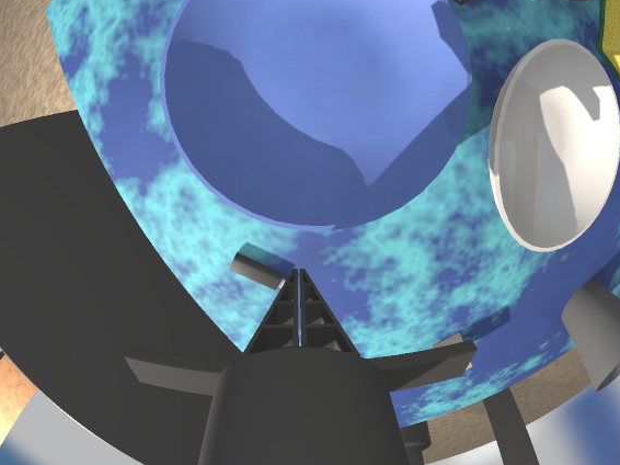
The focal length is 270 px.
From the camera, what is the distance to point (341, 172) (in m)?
0.144

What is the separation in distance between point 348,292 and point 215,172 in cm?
12.5

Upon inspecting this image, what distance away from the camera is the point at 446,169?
0.147 metres

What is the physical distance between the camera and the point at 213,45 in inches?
4.36

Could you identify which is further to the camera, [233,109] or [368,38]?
[233,109]

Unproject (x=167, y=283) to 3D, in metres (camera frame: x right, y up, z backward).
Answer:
(-0.260, -0.098, -0.439)

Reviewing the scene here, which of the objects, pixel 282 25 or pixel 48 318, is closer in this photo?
pixel 282 25

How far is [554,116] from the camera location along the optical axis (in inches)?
4.61

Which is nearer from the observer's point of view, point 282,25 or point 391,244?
point 282,25

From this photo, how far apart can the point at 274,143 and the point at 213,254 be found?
0.094m

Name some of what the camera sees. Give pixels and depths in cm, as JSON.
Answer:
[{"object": "bowl", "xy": [316, 81], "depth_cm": 12.6}, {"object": "plug", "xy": [256, 272], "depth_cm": 18.1}]

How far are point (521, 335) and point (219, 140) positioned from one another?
342 millimetres

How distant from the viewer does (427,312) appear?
7.92 inches

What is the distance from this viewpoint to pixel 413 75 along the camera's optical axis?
4.56 inches

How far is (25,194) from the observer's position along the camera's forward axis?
21.3 centimetres

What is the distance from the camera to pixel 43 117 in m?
0.246

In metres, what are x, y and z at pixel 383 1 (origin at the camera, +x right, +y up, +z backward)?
(0.039, 0.115, -0.096)

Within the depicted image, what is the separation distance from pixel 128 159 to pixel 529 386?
9.699 feet
